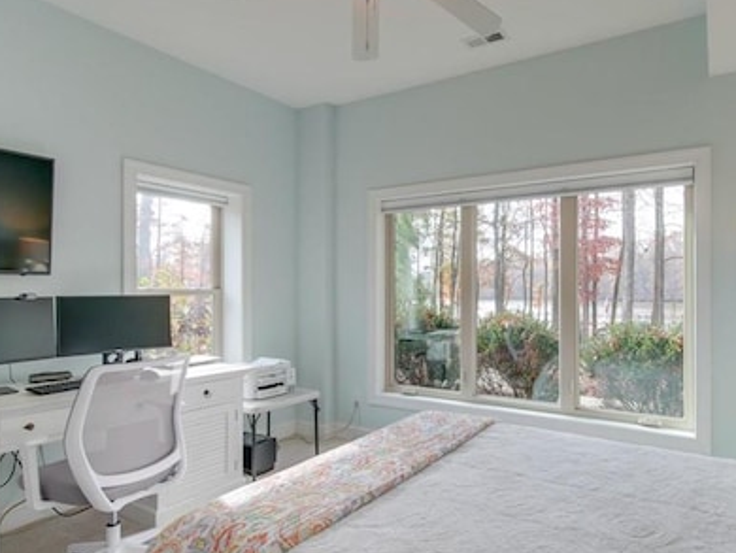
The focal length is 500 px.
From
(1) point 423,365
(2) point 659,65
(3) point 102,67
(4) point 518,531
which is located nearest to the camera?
(4) point 518,531

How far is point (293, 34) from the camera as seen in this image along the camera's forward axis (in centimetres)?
313

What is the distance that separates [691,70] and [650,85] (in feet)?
0.75

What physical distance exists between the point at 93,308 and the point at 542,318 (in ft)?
8.97

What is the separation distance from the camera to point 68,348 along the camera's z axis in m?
2.98

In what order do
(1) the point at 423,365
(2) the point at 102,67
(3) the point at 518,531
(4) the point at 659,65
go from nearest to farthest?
(3) the point at 518,531 < (4) the point at 659,65 < (2) the point at 102,67 < (1) the point at 423,365

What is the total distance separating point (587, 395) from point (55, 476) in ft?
9.39

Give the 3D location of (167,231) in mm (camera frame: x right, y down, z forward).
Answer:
(-1335, -310, 3805)

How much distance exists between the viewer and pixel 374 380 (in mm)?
4041

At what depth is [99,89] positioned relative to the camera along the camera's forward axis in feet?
10.8

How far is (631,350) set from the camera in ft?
9.64

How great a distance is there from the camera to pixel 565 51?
3074mm

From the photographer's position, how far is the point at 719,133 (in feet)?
8.18

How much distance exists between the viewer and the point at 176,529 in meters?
1.40

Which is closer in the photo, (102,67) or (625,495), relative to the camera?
(625,495)

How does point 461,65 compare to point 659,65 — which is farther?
point 461,65

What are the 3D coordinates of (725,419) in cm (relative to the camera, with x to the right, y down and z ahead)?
(202, 81, 246)

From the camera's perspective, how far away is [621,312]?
2.97 metres

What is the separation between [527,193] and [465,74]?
1.00 m

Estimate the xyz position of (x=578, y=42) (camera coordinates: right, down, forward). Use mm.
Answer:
(1344, -1472, 2965)

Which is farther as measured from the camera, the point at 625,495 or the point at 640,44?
the point at 640,44

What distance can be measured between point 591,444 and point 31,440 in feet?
7.78

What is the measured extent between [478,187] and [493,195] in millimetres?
123
